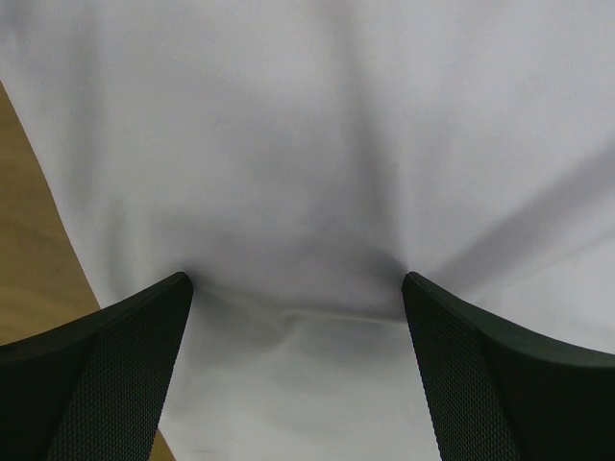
**Question:** Point (109, 62) or point (478, 345), which one's closer? Reply in plain English.
**Answer:** Point (478, 345) is nearer the lens.

**Question:** If you measured straight from point (109, 62) to point (15, 282) with a ruler, what would you get (centimeters)? No need to be exact. Reply in plain English.
**Answer:** Approximately 10 centimeters.

**Question:** Work out which of point (520, 346) and point (352, 148) is closer to the camera. Reply in plain English.
**Answer:** Point (520, 346) is nearer the lens.

**Question:** Could you estimate how far point (391, 289) is from the camera (centimeters)? No need to be exact. Reply in plain English.
**Answer:** Looks like 15 centimeters.

